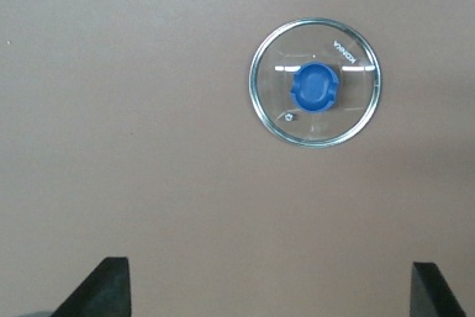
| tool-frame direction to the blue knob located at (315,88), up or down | up |
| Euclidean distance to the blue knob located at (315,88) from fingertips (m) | 0.42 |
